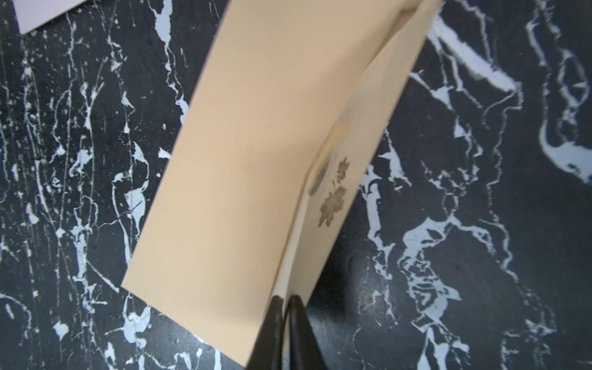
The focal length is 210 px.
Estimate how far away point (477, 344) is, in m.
0.110
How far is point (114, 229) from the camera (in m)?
0.137
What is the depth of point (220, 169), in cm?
12.6
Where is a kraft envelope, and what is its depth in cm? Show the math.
Location: (303, 80)
Edge pixels: (187, 114), (356, 189)
Size in the image = √((356 - 187)² + (189 - 114)²) = 185 px
Physical size ≈ 11.0 cm
Distance from the camera = focal length × physical size / size in the image = 210 × 11.0 / 185 = 12.5 cm
